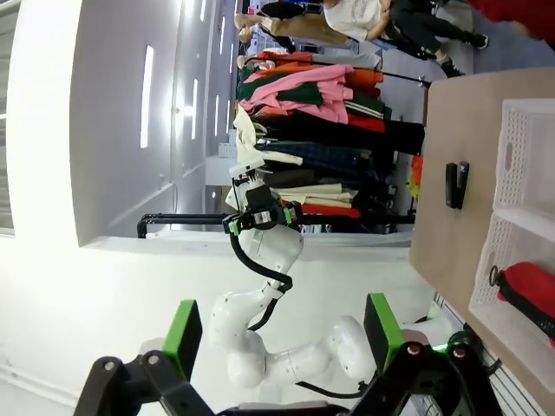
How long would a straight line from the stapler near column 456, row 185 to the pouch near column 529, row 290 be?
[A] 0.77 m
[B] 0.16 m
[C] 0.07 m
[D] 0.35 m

D

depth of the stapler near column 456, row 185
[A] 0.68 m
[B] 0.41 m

A

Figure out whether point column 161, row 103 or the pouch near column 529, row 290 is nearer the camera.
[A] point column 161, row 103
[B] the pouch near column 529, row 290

B

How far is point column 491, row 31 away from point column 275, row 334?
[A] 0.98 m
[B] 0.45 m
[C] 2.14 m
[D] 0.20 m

C

